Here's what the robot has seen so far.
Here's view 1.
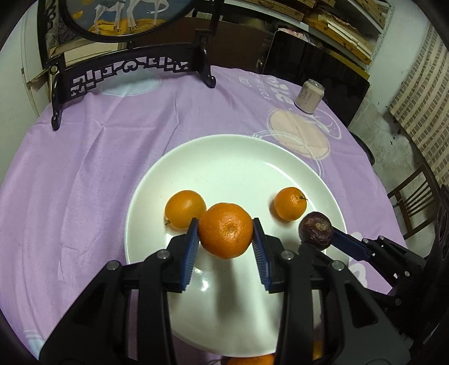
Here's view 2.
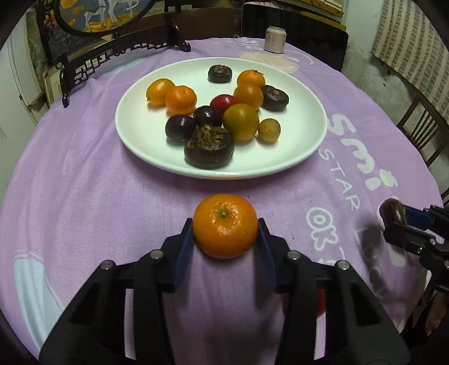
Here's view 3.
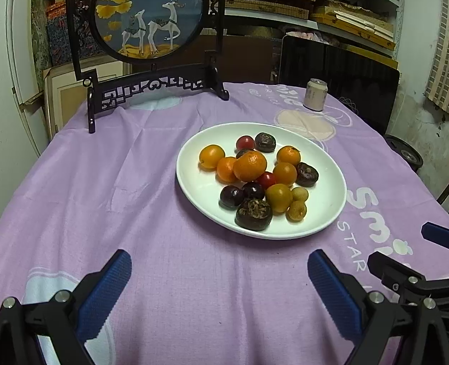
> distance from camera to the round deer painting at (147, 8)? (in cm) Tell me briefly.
About 38.1 cm from the camera.
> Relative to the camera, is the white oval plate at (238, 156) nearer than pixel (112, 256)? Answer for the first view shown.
no
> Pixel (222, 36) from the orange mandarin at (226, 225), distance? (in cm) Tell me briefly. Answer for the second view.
Just about 125.6 cm.
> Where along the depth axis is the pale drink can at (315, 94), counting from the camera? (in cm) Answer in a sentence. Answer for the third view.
It's about 57.3 cm away.
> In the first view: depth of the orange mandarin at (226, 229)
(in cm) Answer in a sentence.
I'd say 10.4 cm.
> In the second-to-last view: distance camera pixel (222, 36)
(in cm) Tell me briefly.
Approximately 87.7 cm.
